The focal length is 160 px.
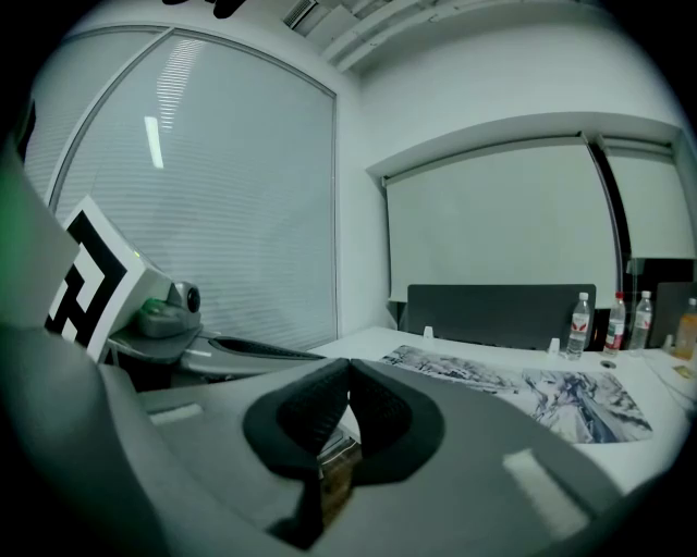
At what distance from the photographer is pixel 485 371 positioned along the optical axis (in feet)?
1.25

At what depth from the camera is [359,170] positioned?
3.109 ft

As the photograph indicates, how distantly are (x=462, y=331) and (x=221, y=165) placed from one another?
114.5cm

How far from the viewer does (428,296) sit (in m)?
0.71

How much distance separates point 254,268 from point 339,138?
2.931ft

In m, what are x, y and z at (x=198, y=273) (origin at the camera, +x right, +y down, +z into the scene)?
(-0.475, -0.012, 0.412)

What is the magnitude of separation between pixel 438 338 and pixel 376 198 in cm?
93.5

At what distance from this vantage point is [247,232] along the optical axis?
52.6cm

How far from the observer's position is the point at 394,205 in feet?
3.35

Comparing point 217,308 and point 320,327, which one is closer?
point 217,308

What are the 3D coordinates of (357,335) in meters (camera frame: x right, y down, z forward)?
(0.042, 0.301, 0.825)

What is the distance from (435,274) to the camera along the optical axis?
856 mm

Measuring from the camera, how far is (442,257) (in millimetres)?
825

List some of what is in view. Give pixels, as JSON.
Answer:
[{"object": "mat", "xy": [523, 393]}]

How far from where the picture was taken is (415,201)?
3.010 ft

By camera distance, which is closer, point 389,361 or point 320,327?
point 389,361

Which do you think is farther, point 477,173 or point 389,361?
point 477,173

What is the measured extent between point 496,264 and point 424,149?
0.74m
